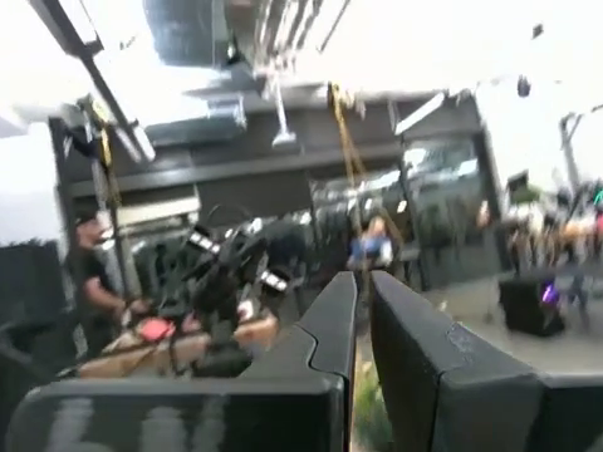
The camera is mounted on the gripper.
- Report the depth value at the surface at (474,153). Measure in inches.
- 193 in
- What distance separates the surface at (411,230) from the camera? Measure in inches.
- 189 in
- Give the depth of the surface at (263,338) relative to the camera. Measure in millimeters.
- 1683 mm
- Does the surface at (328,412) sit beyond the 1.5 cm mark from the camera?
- Yep
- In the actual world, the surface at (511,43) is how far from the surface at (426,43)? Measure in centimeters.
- 95 cm
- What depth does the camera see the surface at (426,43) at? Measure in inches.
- 152 in
